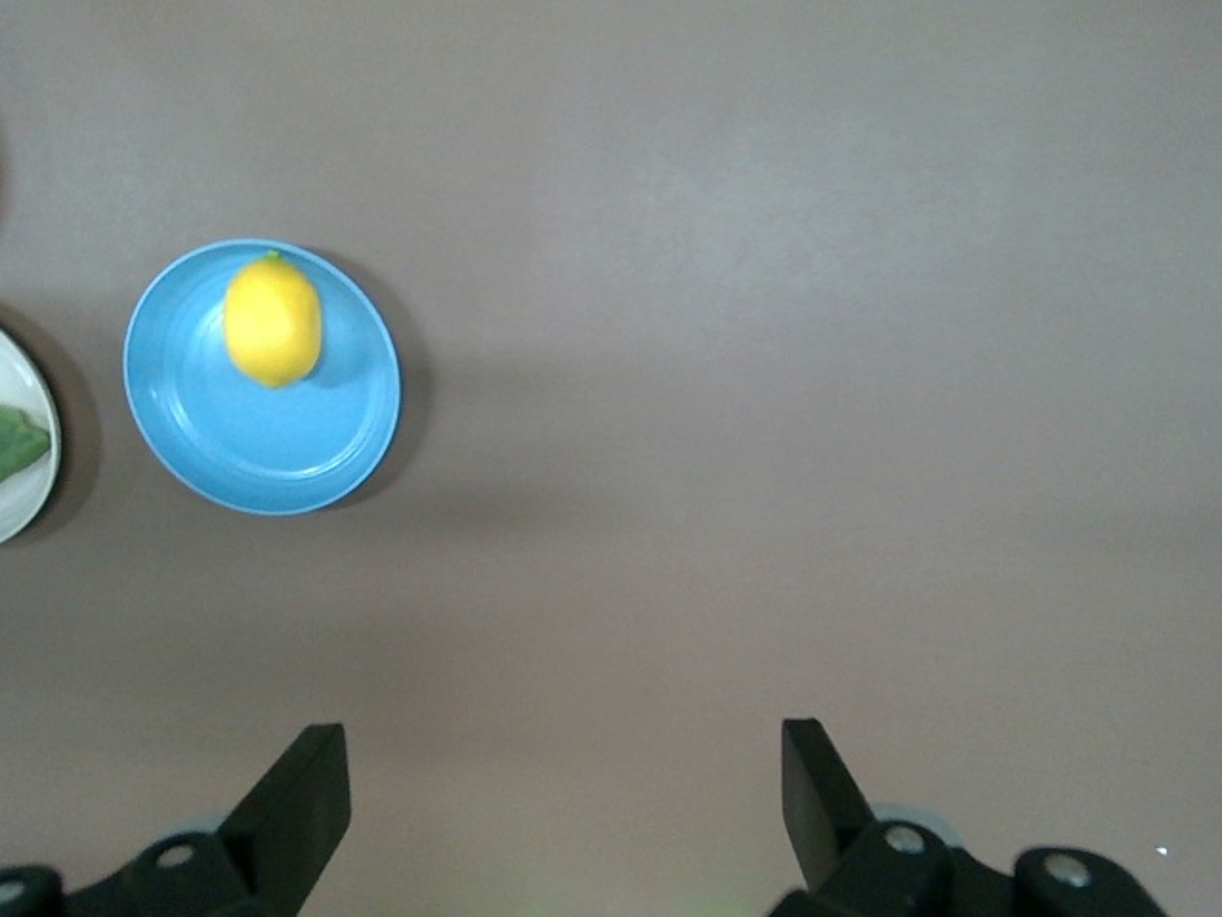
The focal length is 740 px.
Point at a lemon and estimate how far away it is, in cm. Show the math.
Location: (273, 321)
Edges: (231, 280), (314, 364)
Size in the image = √((314 − 231)² + (364 − 280)²) = 118 px
Real size ≈ 7.5 cm
Distance = focal length × real size ÷ size in the image = 740 × 7.5 ÷ 118 = 47.0 cm
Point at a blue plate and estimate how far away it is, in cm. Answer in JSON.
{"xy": [287, 440], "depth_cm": 55.3}
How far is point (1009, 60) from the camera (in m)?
0.497
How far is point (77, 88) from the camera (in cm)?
50.7
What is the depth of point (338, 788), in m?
0.144
